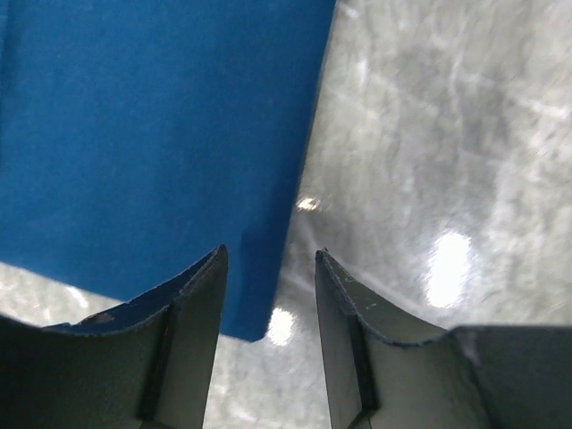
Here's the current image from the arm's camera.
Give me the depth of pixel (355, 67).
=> 16.5 cm.
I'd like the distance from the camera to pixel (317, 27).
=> 16.6 cm.
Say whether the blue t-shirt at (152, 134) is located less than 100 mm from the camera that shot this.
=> No.
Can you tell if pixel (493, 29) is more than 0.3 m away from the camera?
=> No.
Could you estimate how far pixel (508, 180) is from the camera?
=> 15.5 cm.
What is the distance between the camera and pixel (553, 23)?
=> 14.8 cm.
